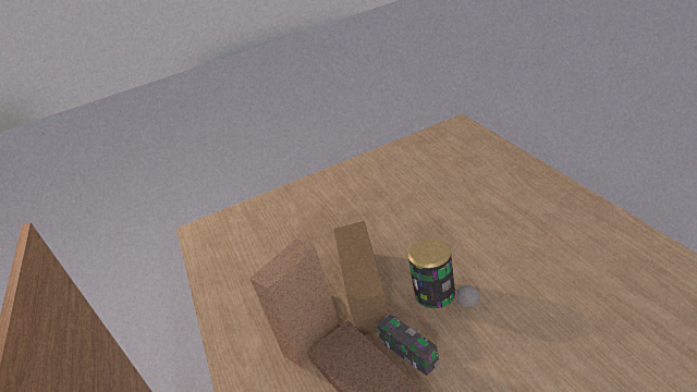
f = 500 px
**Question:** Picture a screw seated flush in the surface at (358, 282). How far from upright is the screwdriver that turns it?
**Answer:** 0 deg

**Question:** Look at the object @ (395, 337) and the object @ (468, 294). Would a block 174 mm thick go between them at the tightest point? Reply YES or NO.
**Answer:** NO

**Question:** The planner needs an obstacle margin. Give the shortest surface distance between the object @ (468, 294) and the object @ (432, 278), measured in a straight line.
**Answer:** 7 mm

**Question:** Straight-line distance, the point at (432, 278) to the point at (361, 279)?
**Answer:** 123 mm

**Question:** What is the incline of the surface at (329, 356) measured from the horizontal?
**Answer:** 0 deg

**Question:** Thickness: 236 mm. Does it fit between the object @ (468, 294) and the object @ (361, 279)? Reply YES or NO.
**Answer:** NO

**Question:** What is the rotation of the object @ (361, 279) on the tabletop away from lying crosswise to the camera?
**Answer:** 82 deg

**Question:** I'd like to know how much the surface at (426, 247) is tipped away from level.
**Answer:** 0 deg

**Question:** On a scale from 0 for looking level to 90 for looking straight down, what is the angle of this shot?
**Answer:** 35 deg

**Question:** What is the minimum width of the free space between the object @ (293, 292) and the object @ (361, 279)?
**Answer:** 28 mm

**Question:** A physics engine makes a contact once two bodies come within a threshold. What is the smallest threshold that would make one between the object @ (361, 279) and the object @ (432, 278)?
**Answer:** 55 mm

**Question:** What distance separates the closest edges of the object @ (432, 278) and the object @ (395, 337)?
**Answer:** 72 mm

